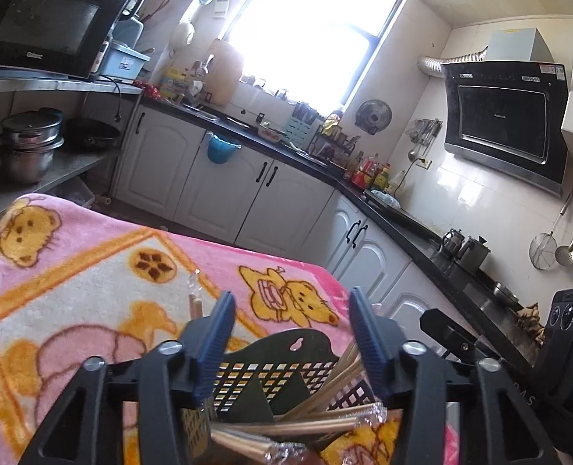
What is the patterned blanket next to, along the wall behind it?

The blanket is next to a row of white kitchen cabinets with a dark countertop.

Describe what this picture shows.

A gripper reaches over a dark basket of utensils on a pink cartoon-print cloth in a kitchen with white cabinets, a dark countertop and a bright window.

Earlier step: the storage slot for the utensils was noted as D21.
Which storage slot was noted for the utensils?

Slot D21

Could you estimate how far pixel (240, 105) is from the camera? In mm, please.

Approx. 1814 millimetres

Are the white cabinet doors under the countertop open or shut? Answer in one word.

Shut

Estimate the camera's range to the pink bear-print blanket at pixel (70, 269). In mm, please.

Approx. 309 millimetres

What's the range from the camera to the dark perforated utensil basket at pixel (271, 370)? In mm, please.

Approx. 233 millimetres

